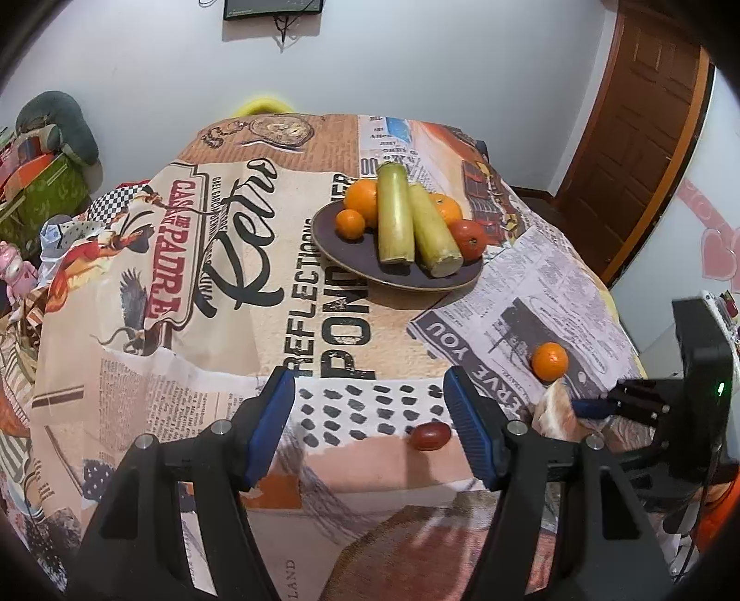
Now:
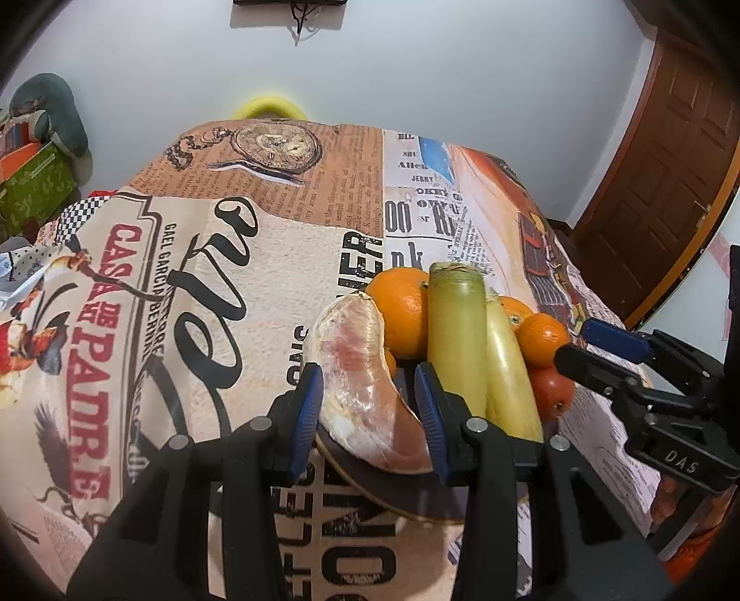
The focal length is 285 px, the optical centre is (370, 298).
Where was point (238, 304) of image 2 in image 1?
[270, 210]
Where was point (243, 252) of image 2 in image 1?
[270, 186]
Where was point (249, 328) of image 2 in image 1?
[277, 221]
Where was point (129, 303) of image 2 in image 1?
[195, 216]
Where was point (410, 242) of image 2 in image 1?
hidden
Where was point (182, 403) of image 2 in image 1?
[237, 254]
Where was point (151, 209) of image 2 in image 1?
[198, 171]
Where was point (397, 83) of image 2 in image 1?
[372, 77]
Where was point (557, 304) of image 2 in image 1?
[490, 212]
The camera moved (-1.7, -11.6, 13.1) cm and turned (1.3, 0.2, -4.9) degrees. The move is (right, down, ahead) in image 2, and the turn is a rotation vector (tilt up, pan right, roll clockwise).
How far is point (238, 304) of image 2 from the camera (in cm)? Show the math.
Same point in image 1: (270, 210)
Lens distortion: too large to triangulate
Estimated depth: about 20.0 cm
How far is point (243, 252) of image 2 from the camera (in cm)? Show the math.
Same point in image 1: (270, 186)
Lens distortion: too large to triangulate
Estimated depth: about 22.5 cm
